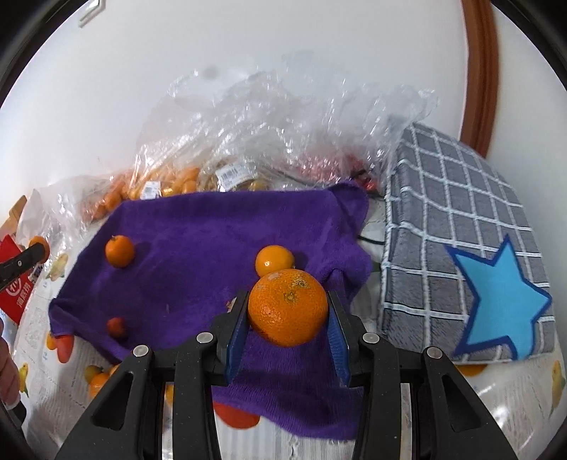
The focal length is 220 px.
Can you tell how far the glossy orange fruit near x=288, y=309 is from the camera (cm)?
9.7 cm
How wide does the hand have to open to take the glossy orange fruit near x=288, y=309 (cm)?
3.9 cm
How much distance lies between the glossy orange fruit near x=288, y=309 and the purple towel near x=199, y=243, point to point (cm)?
18.0 cm
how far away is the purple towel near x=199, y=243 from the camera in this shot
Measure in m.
0.241 m
